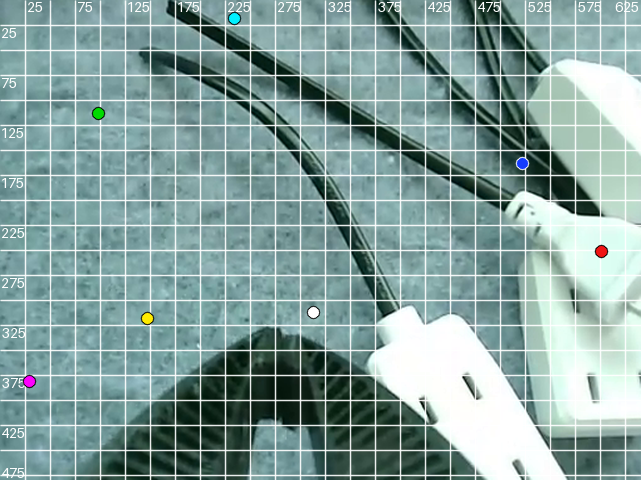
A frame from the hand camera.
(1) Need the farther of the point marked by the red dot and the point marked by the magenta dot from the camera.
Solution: the point marked by the magenta dot
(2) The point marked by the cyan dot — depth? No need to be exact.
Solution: 20 cm
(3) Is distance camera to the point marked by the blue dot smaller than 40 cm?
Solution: yep
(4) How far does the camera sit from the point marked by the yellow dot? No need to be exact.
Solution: 17 cm
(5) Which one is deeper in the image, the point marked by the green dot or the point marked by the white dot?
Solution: the point marked by the green dot
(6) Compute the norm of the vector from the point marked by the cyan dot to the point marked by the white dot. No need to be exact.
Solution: 11 cm
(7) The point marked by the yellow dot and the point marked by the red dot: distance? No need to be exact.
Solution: 12 cm
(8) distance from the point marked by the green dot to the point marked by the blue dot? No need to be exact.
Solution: 14 cm
